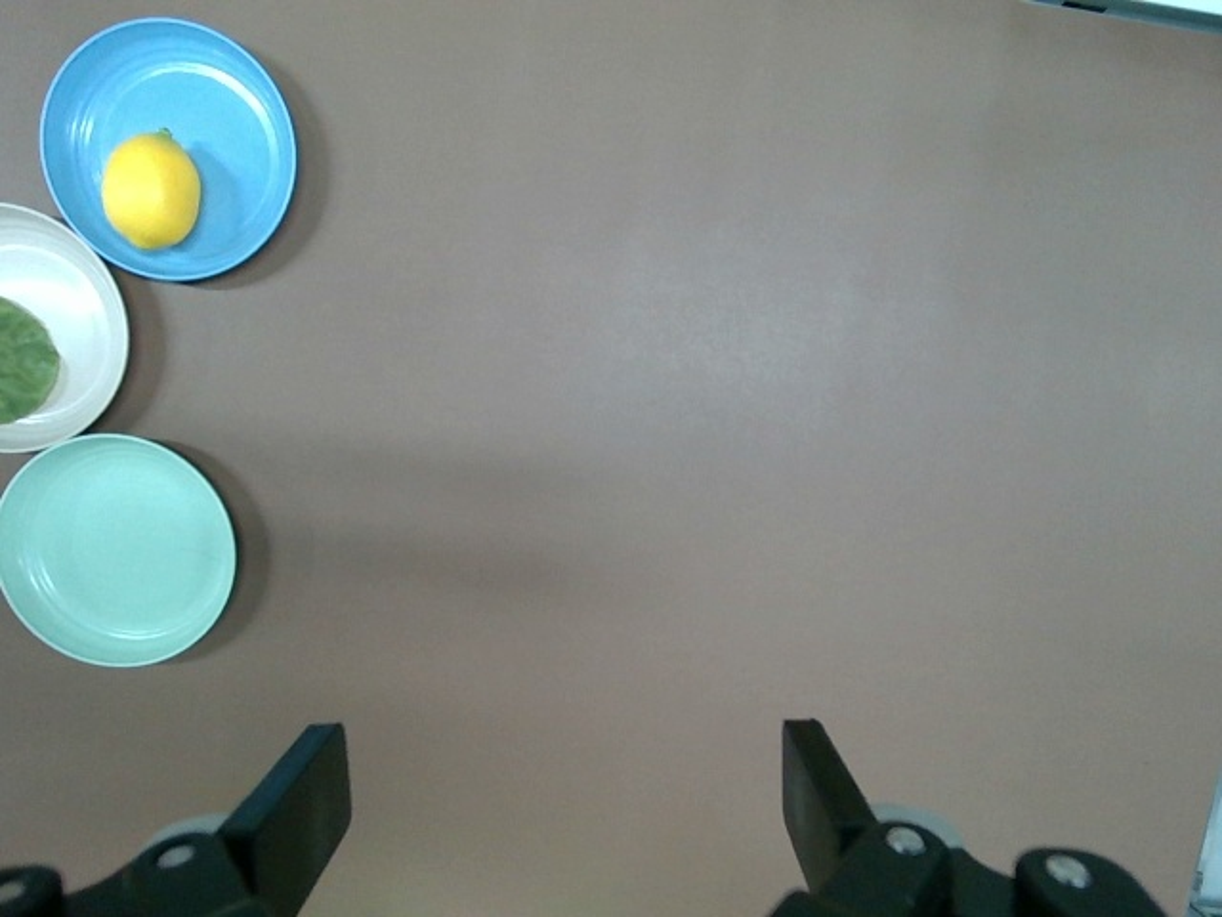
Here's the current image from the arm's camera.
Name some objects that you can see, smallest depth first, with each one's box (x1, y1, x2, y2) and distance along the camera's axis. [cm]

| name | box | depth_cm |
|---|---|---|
| yellow lemon | [101, 128, 200, 250] | 55.0 |
| green leafy vegetable | [0, 296, 59, 424] | 58.4 |
| blue plate | [40, 17, 296, 281] | 59.1 |
| white plate | [0, 203, 128, 453] | 60.5 |
| mint green plate | [0, 434, 237, 667] | 63.1 |

